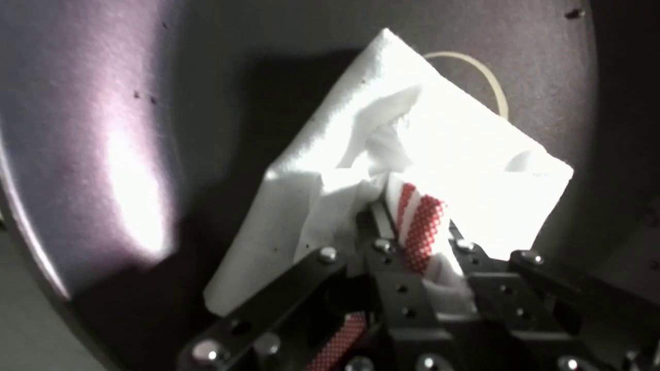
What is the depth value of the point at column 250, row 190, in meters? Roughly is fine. 0.19 m.
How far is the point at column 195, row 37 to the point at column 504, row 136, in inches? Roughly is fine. 6 in.
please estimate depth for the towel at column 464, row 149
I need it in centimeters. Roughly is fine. 16 cm.
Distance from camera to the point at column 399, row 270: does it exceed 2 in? Yes.
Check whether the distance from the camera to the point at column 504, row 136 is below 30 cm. Yes.
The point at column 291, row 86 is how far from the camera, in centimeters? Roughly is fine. 18 cm.
